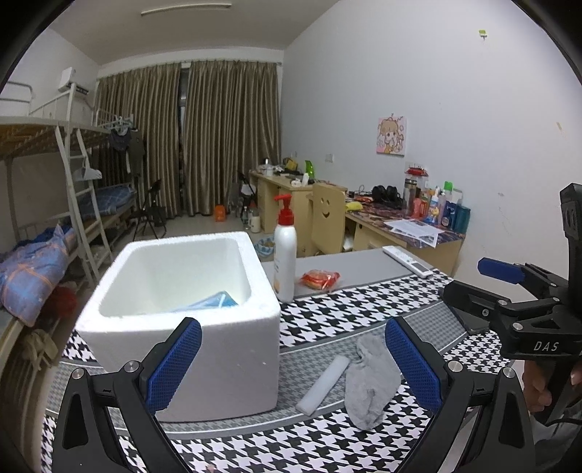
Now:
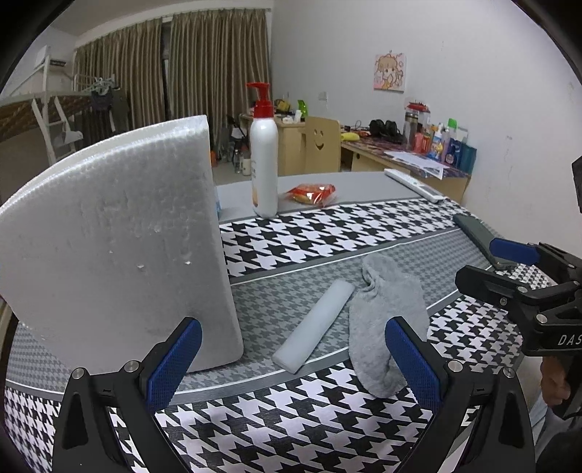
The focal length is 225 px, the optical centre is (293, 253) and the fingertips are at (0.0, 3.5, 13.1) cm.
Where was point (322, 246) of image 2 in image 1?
[328, 328]
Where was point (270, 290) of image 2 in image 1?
[291, 362]
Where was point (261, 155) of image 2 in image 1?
[284, 257]
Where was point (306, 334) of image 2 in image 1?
[317, 391]
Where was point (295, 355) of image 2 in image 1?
[310, 404]
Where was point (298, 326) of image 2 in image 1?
[312, 386]
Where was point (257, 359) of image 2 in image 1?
[285, 407]
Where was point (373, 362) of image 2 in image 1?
[360, 409]
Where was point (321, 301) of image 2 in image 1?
[327, 370]
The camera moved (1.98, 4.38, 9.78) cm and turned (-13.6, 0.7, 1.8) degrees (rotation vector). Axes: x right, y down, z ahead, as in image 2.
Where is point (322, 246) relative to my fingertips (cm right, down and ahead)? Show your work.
Match in image 1: (328, 328)
Lens distortion: too large to triangulate
Depth ≈ 27.3 cm
Right of the camera = (x - centre x) * depth / focal length = (322 - 293) * 27.3 / 225 = 3.5 cm
Down from the camera = (y - centre y) * depth / focal length = (246 - 253) * 27.3 / 225 = -0.8 cm
From the fingertips = (right, down, depth) - fingertips = (3.5, -0.8, 27.3) - (0.0, 3.5, 13.1) = (3.5, -4.3, 14.2) cm
Between the fingers? no
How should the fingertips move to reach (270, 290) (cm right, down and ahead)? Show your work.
Match in image 1: (291, 362)
Lens distortion: small
Without the rotation = (291, 362) rotated by (13.6, -0.7, -1.8) degrees = (291, 302)
Disparity in x = 291 - 270 = 21 px
Pixels from centre = 291 - 293 = -2 px
Depth = (focal length * move right - pixels from centre * move ahead) / disparity = (225 * 1.98 - (-2) * 9.78) / 21 = (445.5 - (-19.56)) / 21 = 465.06 / 21 = 22.1 cm
Right of the camera ≈ -2.3 cm
Down from the camera ≈ 3.8 cm
From the fingertips = (right, down, depth) - fingertips = (-2.3, 3.8, 22.1) - (0.0, 3.5, 13.1) = (-2.3, 0.3, 9.0) cm
Between the fingers? no
